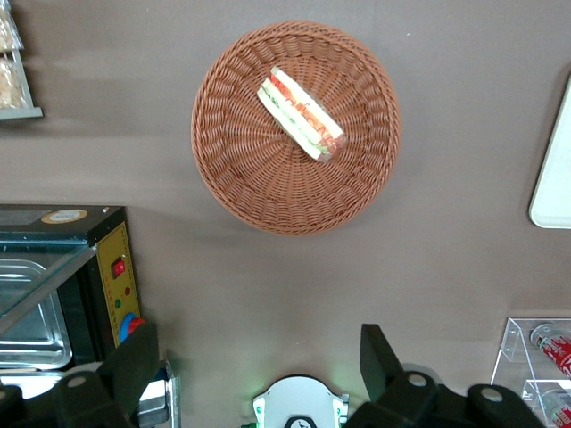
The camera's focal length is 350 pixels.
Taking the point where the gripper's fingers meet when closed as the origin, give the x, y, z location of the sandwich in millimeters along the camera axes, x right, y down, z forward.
(30, -184, 269)
